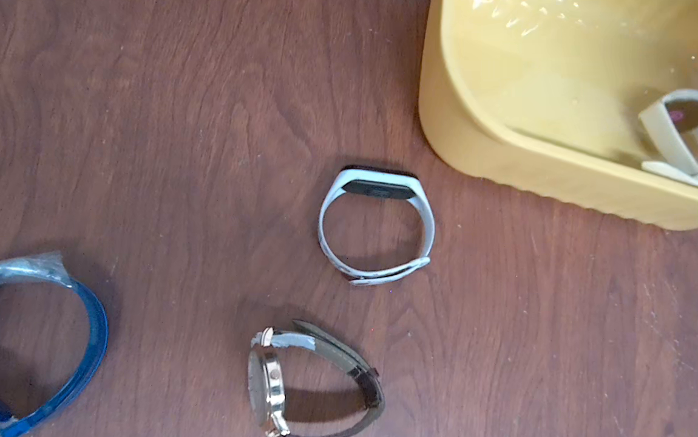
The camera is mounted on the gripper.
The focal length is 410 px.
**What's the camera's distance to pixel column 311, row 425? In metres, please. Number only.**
0.206

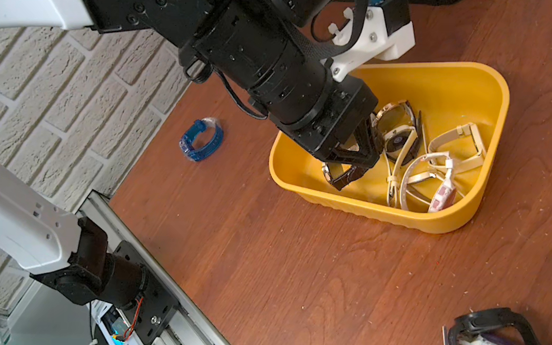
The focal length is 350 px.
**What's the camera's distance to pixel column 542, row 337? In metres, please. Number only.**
0.257

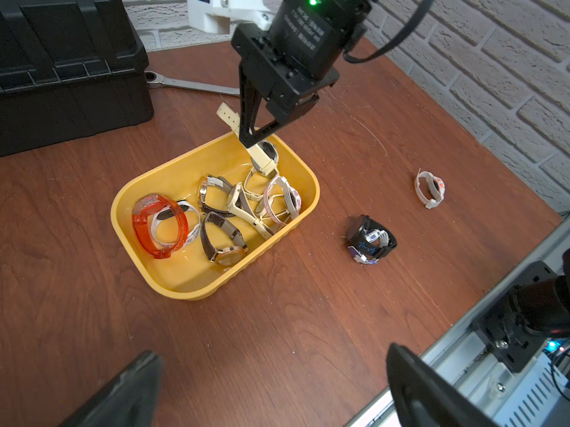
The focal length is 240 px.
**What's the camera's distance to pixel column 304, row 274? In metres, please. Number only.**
0.338

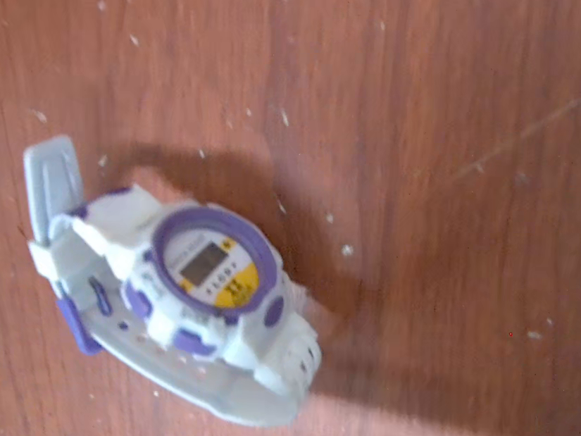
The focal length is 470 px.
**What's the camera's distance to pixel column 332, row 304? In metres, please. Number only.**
0.111

